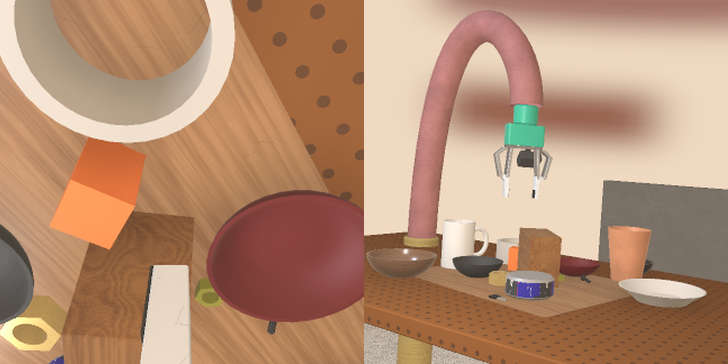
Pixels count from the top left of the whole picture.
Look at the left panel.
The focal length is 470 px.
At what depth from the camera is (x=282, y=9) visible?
8.73 inches

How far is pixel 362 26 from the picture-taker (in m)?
0.224

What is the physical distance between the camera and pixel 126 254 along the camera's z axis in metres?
0.266

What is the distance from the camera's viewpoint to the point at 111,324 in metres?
0.227

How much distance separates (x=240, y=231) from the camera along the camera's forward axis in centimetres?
29.5

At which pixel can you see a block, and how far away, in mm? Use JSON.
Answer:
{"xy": [100, 192], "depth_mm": 231}

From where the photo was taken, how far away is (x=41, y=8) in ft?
0.701

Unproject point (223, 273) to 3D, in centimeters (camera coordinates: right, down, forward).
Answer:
(2.7, 5.9, 30.2)

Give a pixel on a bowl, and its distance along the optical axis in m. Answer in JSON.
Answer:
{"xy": [296, 256], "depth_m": 0.308}

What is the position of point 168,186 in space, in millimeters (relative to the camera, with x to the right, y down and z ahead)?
(-8, 3, 286)

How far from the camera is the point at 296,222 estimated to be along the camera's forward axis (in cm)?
29.1

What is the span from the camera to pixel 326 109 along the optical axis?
9.86 inches

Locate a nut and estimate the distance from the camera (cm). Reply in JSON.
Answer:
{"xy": [206, 293], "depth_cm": 33.7}
